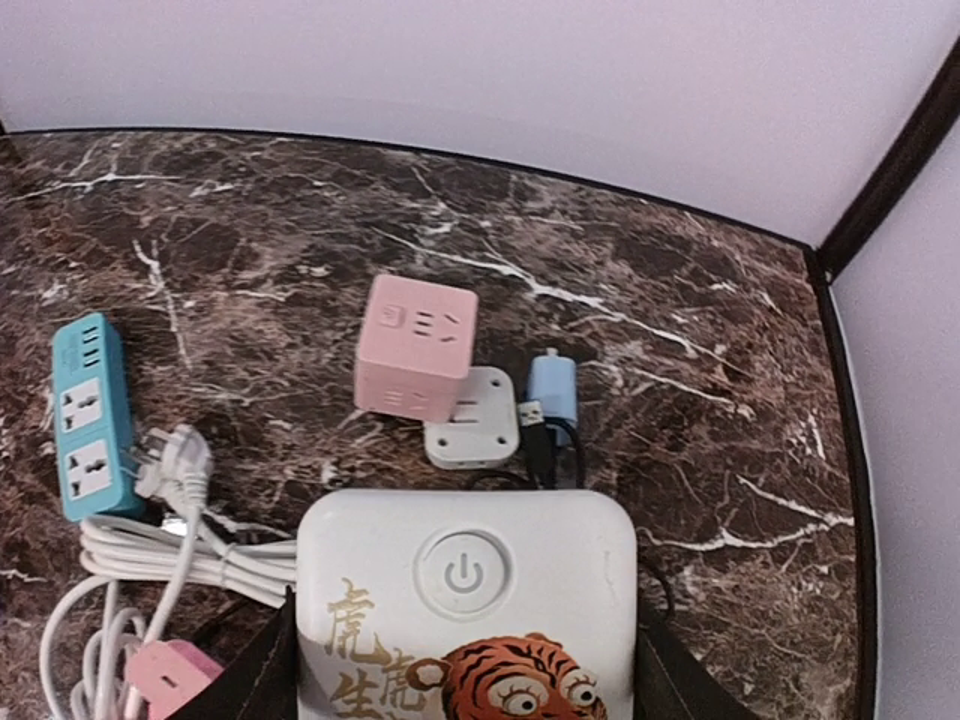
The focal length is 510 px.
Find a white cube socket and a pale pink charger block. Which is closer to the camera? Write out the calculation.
White cube socket: pixel (477, 438), depth ≈ 30.9 cm
Pale pink charger block: pixel (414, 348), depth ≈ 26.6 cm
Compare the depths: 26.6 < 30.9
Closer to the camera: pale pink charger block
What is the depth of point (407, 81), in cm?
44.0
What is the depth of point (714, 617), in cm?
27.2
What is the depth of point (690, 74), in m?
0.38
